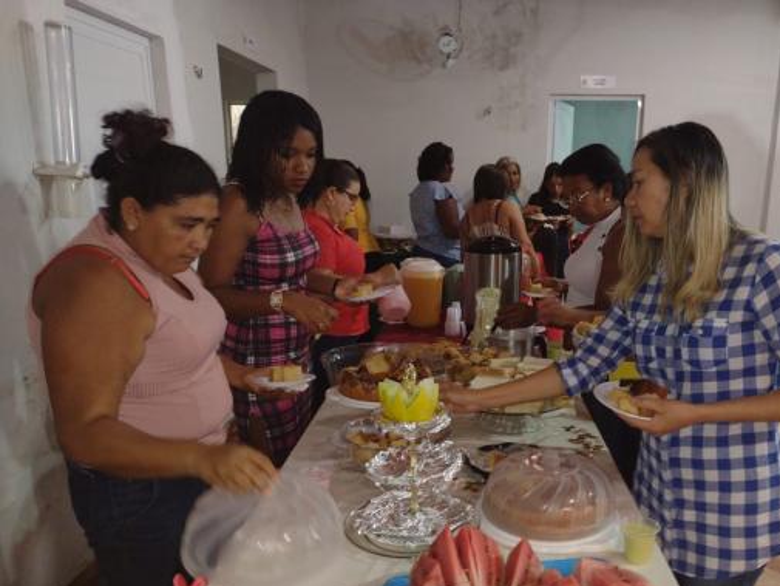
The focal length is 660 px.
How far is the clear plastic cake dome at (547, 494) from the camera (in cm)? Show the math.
Endpoints: (480, 498), (614, 498)
Physical size ≈ 23.2 cm
Size in pixels = 614 - 480 = 134 px
Distance = focal length · physical size / size in pixels = 660 · 23.2 / 134 = 114.3 cm
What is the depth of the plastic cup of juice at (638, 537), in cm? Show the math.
Endpoints: (639, 516), (639, 565)
Physical size ≈ 8.2 cm
Size in pixels = 565 - 516 = 49 px
Distance = focal length · physical size / size in pixels = 660 · 8.2 / 49 = 110.4 cm
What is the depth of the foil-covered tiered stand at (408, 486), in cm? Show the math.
Endpoints: (347, 515), (472, 514)
Physical size ≈ 24.2 cm
Size in pixels = √((472 - 347)² + (515 - 514)²) = 125 px
Distance = focal length · physical size / size in pixels = 660 · 24.2 / 125 = 127.8 cm
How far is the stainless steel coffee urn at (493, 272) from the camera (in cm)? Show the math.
Endpoints: (474, 239), (471, 326)
Physical size ≈ 35.5 cm
Size in pixels = √((474 - 471)² + (326 - 239)²) = 87 px
Distance = focal length · physical size / size in pixels = 660 · 35.5 / 87 = 269.3 cm
